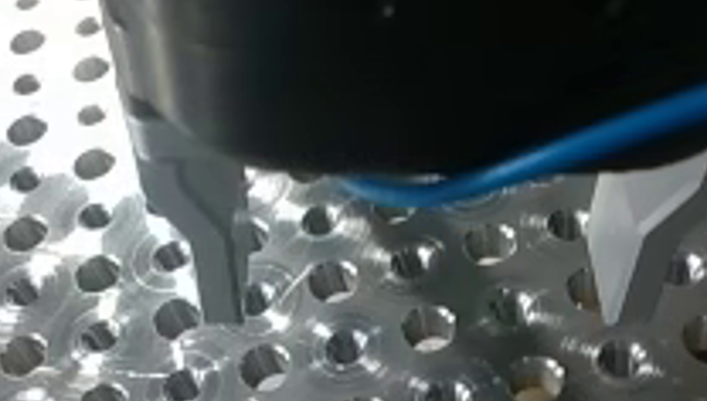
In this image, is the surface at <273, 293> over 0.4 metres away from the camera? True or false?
false
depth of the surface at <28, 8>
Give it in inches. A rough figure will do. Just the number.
10
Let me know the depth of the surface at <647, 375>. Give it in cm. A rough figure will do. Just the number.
16
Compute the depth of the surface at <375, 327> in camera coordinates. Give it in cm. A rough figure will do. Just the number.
17
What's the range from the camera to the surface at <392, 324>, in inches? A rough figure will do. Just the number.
7
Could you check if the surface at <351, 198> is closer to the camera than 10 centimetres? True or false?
false
